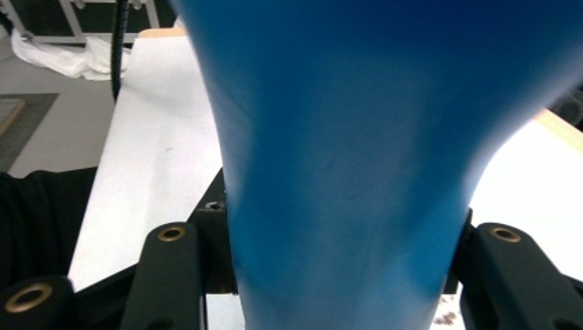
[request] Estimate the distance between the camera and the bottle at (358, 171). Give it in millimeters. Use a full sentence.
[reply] The z-distance from the camera to the bottle at (358, 171) is 50 mm.
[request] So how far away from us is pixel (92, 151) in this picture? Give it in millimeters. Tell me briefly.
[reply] The distance between the lens and pixel (92, 151) is 1259 mm.
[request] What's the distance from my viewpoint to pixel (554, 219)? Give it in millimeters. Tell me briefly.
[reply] Looking through the camera, pixel (554, 219) is about 265 mm away.
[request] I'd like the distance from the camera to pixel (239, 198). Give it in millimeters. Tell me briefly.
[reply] The depth of pixel (239, 198) is 63 mm.
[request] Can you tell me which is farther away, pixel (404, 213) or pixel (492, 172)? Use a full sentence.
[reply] Of pixel (404, 213) and pixel (492, 172), the one farther from the camera is pixel (492, 172).
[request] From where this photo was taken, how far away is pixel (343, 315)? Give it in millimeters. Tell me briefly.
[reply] The camera sees pixel (343, 315) at a depth of 72 mm.
